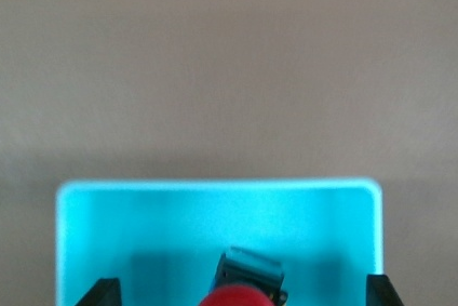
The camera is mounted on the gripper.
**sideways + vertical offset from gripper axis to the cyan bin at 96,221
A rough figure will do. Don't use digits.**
Left: eight centimetres; up: one centimetre.

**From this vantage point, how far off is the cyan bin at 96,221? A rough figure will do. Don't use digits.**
Twenty-one centimetres.

